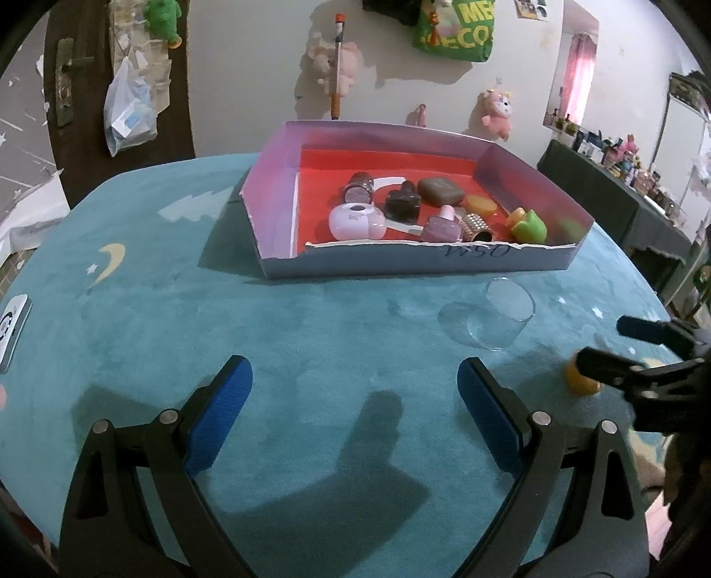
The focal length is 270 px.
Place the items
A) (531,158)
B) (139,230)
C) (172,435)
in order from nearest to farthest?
(172,435) < (139,230) < (531,158)

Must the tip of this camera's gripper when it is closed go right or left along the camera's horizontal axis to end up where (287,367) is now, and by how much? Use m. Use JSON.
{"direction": "left", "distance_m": 0.037}

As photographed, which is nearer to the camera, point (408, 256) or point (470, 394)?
point (470, 394)

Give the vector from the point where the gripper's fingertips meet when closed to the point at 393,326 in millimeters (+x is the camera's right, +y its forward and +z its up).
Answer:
(26, 43, 7)

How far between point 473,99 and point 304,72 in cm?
77.1

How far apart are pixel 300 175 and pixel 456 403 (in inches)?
11.88

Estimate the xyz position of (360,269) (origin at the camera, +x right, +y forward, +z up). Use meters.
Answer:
(0.005, 0.194, 0.010)

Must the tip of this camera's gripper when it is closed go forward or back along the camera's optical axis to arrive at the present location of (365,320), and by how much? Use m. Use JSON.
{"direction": "forward", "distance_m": 0.045}

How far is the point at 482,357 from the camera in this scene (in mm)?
160

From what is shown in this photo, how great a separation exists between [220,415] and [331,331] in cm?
9.5

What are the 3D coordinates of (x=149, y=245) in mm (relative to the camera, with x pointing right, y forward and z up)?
(-199, 213, 37)

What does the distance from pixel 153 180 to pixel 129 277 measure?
243 millimetres

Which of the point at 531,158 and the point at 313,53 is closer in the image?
the point at 313,53

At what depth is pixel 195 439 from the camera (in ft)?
0.199

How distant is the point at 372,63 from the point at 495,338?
3.872 ft

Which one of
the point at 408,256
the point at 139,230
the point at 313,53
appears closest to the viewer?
the point at 408,256

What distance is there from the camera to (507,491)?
9.6 cm

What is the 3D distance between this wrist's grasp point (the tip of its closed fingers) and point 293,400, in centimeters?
4.2

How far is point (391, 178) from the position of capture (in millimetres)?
339

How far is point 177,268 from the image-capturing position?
7.64 inches

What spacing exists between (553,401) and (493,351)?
5.9 cm

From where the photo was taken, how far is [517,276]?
0.221m

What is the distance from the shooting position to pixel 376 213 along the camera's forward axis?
21.6 cm

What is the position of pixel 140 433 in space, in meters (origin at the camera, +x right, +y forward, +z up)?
(-0.063, 0.054, -0.045)

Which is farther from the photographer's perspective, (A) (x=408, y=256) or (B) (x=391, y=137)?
(B) (x=391, y=137)

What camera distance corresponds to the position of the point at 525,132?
1.060 m

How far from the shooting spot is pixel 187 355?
0.143 meters
